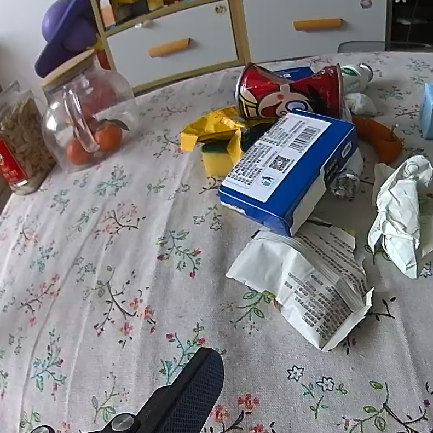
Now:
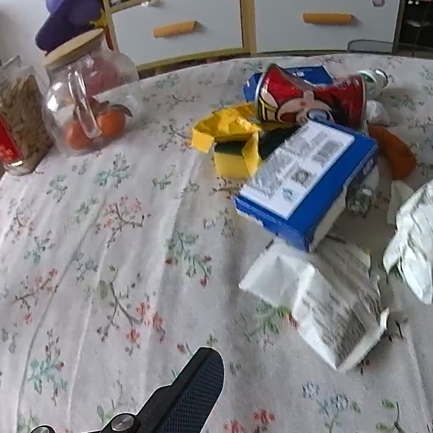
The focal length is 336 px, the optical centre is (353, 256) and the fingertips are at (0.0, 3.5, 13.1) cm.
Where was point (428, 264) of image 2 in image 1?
[409, 237]
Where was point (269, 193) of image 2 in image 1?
[248, 181]
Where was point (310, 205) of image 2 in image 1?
[288, 189]
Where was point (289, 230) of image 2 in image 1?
[269, 215]
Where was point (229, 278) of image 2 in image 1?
[216, 268]
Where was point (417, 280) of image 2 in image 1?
[399, 254]
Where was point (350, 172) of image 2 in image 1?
[328, 155]
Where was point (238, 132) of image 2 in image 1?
[223, 131]
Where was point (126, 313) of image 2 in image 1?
[120, 308]
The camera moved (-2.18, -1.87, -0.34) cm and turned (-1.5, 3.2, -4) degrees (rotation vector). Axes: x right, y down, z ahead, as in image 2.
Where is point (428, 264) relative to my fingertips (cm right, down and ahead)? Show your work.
Same point in image 1: (409, 237)
Lens distortion: small
Corrected for the turn = (409, 237) rotated by (1.5, -3.2, 4) degrees = (391, 232)
Parallax in x = 391 - 428 = -37 px
Pixels from centre = 391 - 353 = 38 px
Depth = (focal length * move right - pixels from centre * move ahead) / parallax = (336 * (-2.18) - 38 * (-0.34)) / (-37) = (-732.48 - (-12.92)) / (-37) = -719.56 / (-37) = 19.4 cm
Right of the camera = (x - centre x) * depth / focal length = (428 - 353) * 19.4 / 336 = 4.3 cm
Down from the camera = (y - centre y) * depth / focal length = (264 - 256) * 19.4 / 336 = 0.5 cm
From the fingertips = (right, down, depth) - fingertips = (4.3, 0.5, 19.4) - (0.0, 3.5, 13.1) = (4.3, -3.0, 6.3) cm
Between the fingers? no
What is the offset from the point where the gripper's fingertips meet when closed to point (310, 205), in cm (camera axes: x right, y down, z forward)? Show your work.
Same point in image 1: (288, 189)
Lens distortion: small
Corrected for the turn = (288, 189) rotated by (1.5, -3.2, 4) degrees = (273, 174)
Parallax in x = 273 - 310 = -37 px
Pixels from centre = 273 - 353 = -80 px
Depth = (focal length * move right - pixels from centre * move ahead) / parallax = (336 * (-2.18) - (-80) * (-0.34)) / (-37) = (-732.48 - 27.2) / (-37) = -759.68 / (-37) = 20.5 cm
Right of the camera = (x - centre x) * depth / focal length = (310 - 353) * 20.5 / 336 = -2.6 cm
Down from the camera = (y - centre y) * depth / focal length = (205 - 256) * 20.5 / 336 = -3.1 cm
From the fingertips = (right, down, depth) - fingertips = (-2.6, -3.1, 20.5) - (0.0, 3.5, 13.1) = (-2.6, -6.6, 7.4) cm
Between the fingers? no
